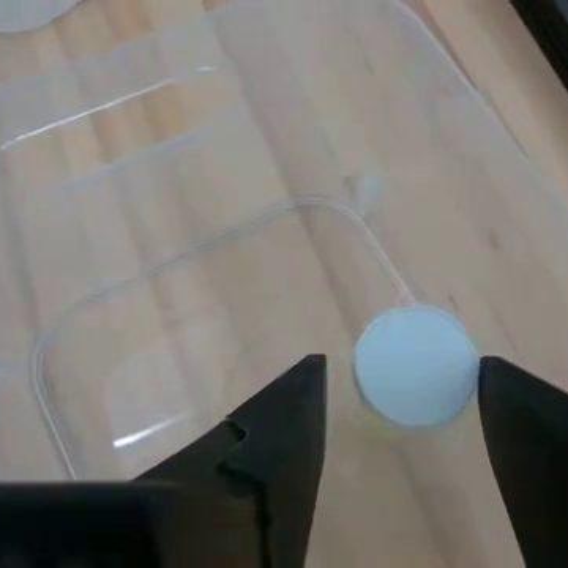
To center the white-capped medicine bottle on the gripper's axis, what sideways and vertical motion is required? Right 0.0 inches; up 0.1 inches
